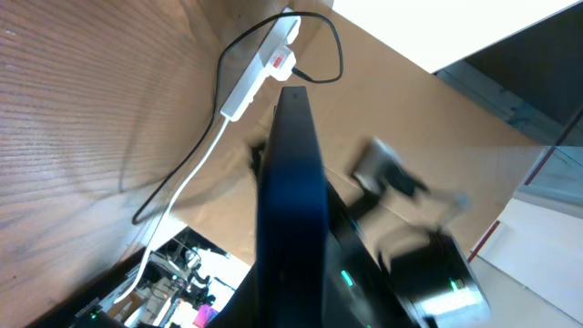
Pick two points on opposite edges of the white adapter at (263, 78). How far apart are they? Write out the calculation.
Actual span ≈ 20.1 cm
Edge pixels: (237, 120), (300, 21)
Span in pixels = √((300 - 237)² + (120 - 21)²) = 117 px
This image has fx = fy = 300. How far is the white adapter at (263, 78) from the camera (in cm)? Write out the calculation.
Depth = focal length · actual span / span in pixels = 300 · 20.1 / 117 = 51.5 cm
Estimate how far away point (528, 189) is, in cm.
254.4
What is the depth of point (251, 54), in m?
0.47
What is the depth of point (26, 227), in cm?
22.9
